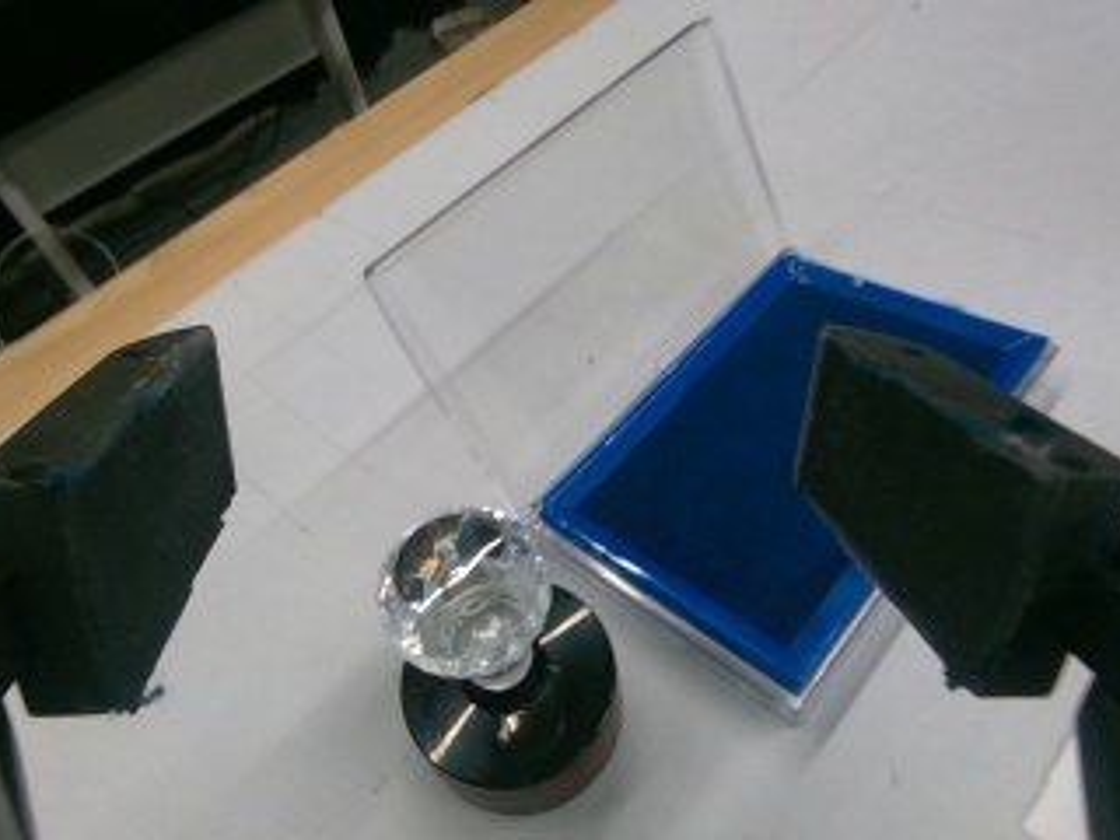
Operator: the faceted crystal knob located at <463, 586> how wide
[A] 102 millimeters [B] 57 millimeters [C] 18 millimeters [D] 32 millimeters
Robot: [D]
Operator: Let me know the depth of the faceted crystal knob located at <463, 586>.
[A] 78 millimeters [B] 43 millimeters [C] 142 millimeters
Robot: [C]
